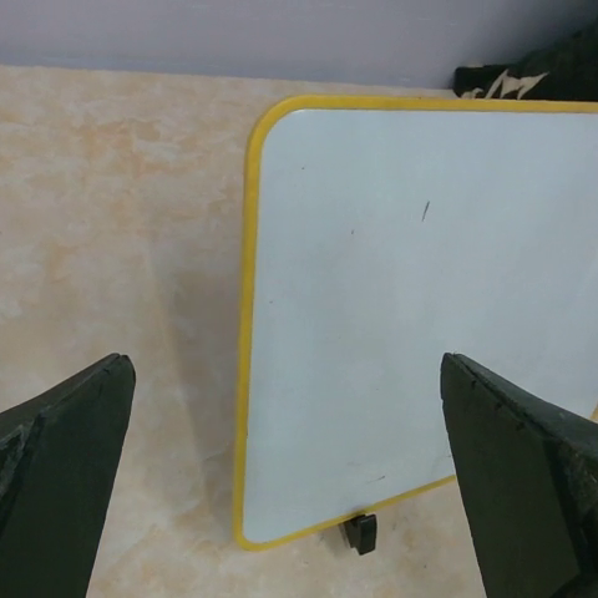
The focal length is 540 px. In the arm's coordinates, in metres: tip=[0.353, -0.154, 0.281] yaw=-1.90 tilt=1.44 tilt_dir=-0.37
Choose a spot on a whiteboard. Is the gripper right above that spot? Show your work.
Whiteboard: pixel (457, 221)
Spot straight below the gripper: (171, 528)
Gap right in the image ≈ 0.118 m
Gap up in the image ≈ 0.133 m
Image right, in the arm's axes = (cos(yaw), sin(yaw)) = (cos(-1.90), sin(-1.90)) = (-0.323, -0.946)
Image up, in the arm's axes = (-sin(yaw), cos(yaw)) = (0.946, -0.323)
Move = gap right * image right + gap up * image up = 0.118 * (-0.323, -0.946) + 0.133 * (0.946, -0.323) = (0.088, -0.155) m
Goal = tip + move = (0.353, -0.154) + (0.088, -0.155) = (0.441, -0.309) m
Length of the move = sqrt(0.088^2 + (-0.155)^2) = 0.178 m
Lined up (within 0.02 m)? 0.178 >= 0.02, so no
